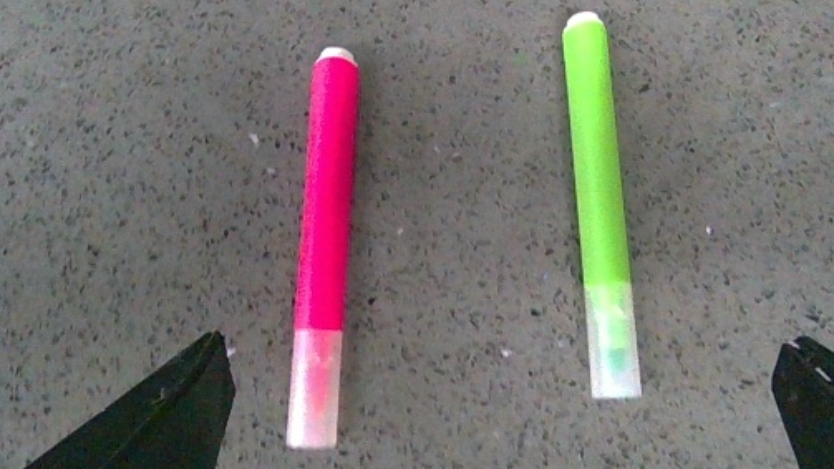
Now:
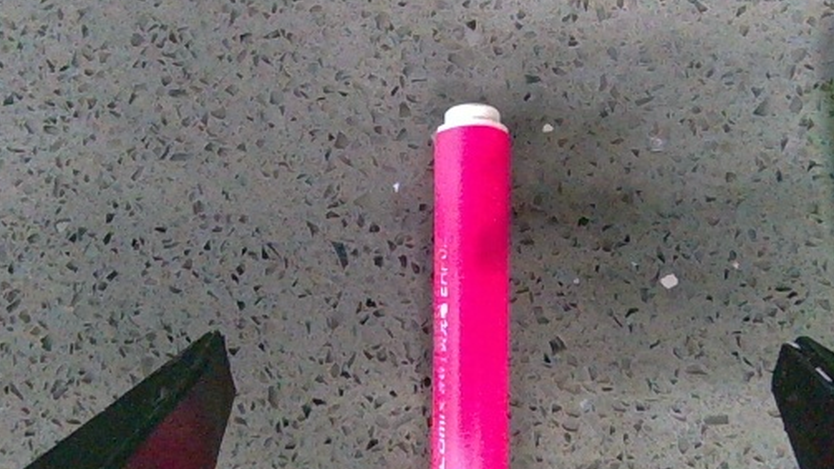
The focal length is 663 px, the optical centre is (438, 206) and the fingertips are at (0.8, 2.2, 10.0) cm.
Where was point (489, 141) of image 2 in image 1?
[343, 67]
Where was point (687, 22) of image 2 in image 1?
[475, 9]
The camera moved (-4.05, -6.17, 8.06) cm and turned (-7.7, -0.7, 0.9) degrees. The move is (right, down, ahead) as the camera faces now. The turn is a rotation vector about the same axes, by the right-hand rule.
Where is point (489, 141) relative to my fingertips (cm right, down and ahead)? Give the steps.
Same point in image 1: (343, 67)
Lens distortion: small
With the camera's turn undone = (343, 67) rotated by (7.7, 0.7, -0.9) degrees = (345, -27)
Disparity in y = -27 - 141 = -168 px
Pixels from centre = -27 - 206 = -233 px
Depth = (focal length * move down - pixels from centre * move ahead) / disparity = (663 * (-6.17) - (-233) * 8.06) / (-168) = (-4090.71 - (-1877.98)) / (-168) = -2212.73 / (-168) = 13.2 cm
Right of the camera = (x - centre x) * depth / focal length = (489 - 438) * 13.2 / 663 = 1.0 cm
Down from the camera = (y - centre y) * depth / focal length = (141 - 206) * 13.2 / 663 = -1.3 cm
From the fingertips = (right, down, depth) - fingertips = (1.0, -1.3, 13.2) - (0.8, 2.2, 10.0) = (0.2, -3.5, 3.2) cm
Is that point where the fingertips would close? no
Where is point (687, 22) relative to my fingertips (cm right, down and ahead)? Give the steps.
Same point in image 1: (475, 9)
Lens distortion: small
With the camera's turn undone = (475, 9) rotated by (7.7, 0.7, -0.9) degrees = (481, -93)
Disparity in x = 481 - 687 = -206 px
Pixels from centre = 481 - 438 = 43 px
Depth = (focal length * move right - pixels from centre * move ahead) / disparity = (663 * (-4.05) - 43 * 8.06) / (-206) = (-2685.15 - 346.58) / (-206) = -3031.73 / (-206) = 14.7 cm
Right of the camera = (x - centre x) * depth / focal length = (687 - 438) * 14.7 / 663 = 5.5 cm
Down from the camera = (y - centre y) * depth / focal length = (22 - 206) * 14.7 / 663 = -4.1 cm
From the fingertips = (right, down, depth) - fingertips = (5.5, -4.1, 14.7) - (0.8, 2.2, 10.0) = (4.7, -6.3, 4.7) cm
Is that point where the fingertips would close? no
